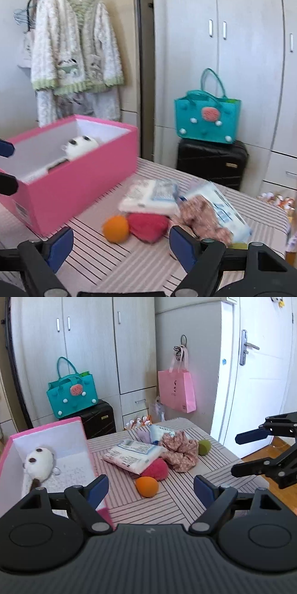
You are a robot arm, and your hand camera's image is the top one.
Question: Hey, how wide's the orange ball seen at <115, 229>? A rough figure will do.
Answer: Around 4 cm.

Question: Is the robe seen at <73, 64> farther from the camera than the red fuzzy ball seen at <147, 223>, or is it the other way around?
Answer: The robe.

Question: What's the depth to the white tissue pack seen at <149, 196>? A rough figure will do.
Answer: Around 37 cm.

Question: Quick one: depth of the white panda plush seen at <80, 146>? A rough figure will do.
Answer: Around 52 cm.

